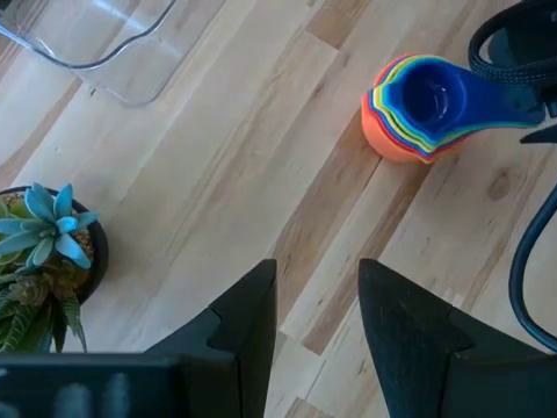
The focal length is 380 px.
From the fingertips, how would one move along the gripper's axes to arrive at the basket located at x=88, y=34?
A. 194 mm right; 93 mm up; 280 mm forward
B. 194 mm right; 93 mm down; 280 mm forward
C. 194 mm left; 93 mm down; 280 mm forward
D. 194 mm left; 93 mm up; 280 mm forward
D
I need the approach-axis distance from the fingertips to the plant located at x=13, y=251.
A. 124 mm
B. 29 mm
C. 60 mm
D. 14 mm
A
Is the plant located at x=13, y=251 sitting left or right of the fingertips?
A. right
B. left
B
